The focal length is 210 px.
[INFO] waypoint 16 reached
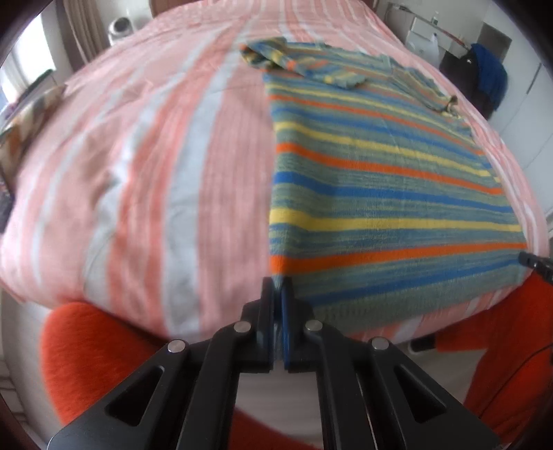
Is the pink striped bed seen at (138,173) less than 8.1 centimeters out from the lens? no
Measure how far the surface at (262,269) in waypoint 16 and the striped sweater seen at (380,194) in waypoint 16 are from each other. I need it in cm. 12.4 centimeters
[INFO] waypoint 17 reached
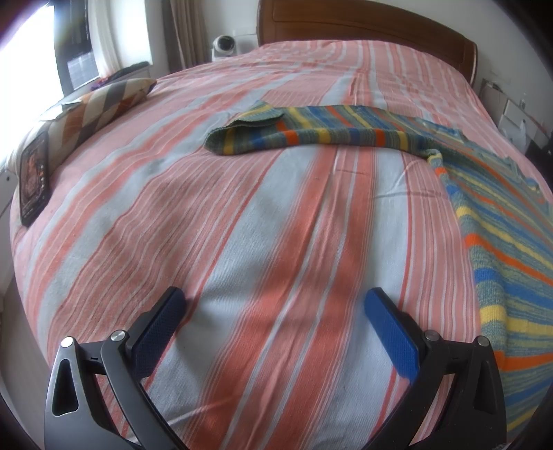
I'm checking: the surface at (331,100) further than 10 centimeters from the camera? yes
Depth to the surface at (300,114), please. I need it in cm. 21.8 centimeters
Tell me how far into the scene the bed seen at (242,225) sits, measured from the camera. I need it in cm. 12.1 centimeters
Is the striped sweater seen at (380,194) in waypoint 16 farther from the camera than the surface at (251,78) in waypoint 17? no
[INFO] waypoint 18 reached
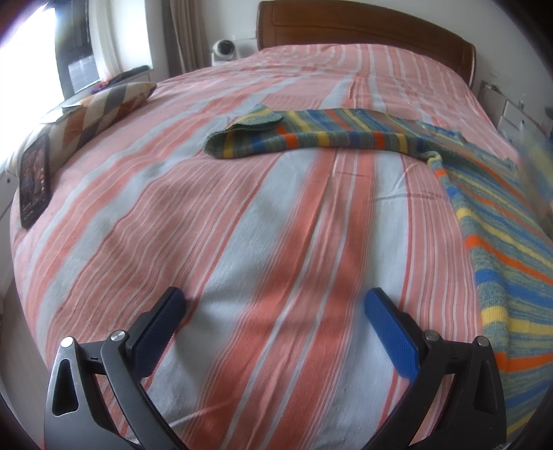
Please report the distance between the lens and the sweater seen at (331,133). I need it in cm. 17.8 centimeters
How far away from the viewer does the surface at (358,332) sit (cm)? 8.1 centimeters
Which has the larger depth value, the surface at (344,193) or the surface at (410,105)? the surface at (410,105)
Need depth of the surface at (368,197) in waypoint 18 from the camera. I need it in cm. 13.4 centimeters
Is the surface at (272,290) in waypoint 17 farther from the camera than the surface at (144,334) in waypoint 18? yes
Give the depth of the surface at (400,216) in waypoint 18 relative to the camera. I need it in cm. 12.1 centimeters
